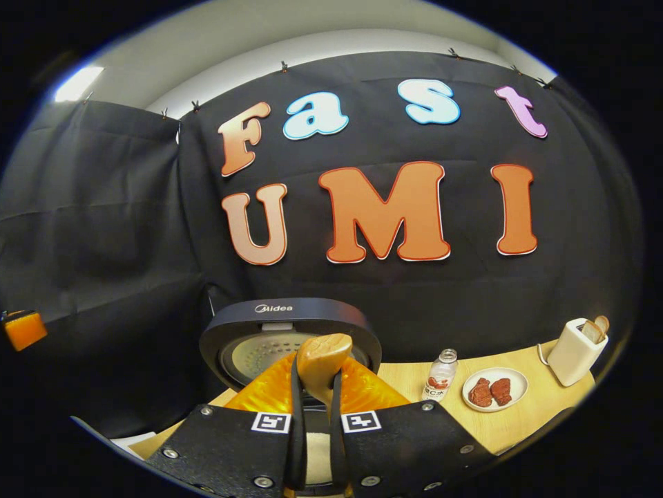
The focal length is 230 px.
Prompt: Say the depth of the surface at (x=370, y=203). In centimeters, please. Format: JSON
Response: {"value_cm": 61.5}

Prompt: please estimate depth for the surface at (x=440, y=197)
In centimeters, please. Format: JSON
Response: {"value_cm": 55.8}

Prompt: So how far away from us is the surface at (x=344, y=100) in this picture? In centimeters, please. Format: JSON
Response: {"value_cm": 59.3}

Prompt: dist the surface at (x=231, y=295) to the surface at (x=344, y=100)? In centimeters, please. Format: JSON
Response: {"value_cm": 100.1}

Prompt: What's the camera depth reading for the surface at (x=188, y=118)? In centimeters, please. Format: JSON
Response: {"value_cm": 80.2}

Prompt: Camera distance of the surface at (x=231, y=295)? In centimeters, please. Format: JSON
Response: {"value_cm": 89.9}

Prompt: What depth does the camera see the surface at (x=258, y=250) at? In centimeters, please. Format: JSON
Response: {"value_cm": 77.8}

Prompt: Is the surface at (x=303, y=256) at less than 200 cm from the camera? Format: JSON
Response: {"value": true}

